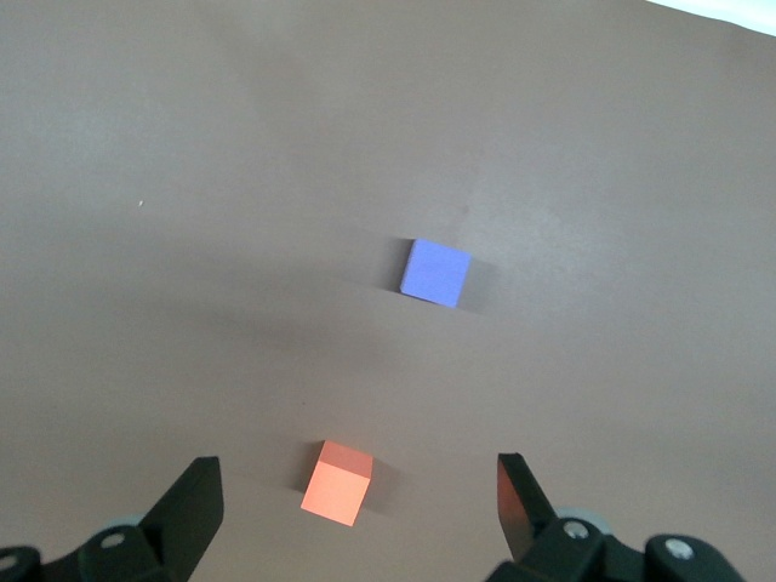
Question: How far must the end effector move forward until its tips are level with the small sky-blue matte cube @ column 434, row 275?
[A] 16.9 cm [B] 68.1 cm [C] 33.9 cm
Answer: C

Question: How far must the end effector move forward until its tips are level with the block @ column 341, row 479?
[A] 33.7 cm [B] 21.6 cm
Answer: A

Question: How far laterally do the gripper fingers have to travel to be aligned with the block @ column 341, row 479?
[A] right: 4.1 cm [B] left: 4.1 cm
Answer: B

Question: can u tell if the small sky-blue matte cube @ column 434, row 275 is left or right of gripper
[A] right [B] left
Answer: A

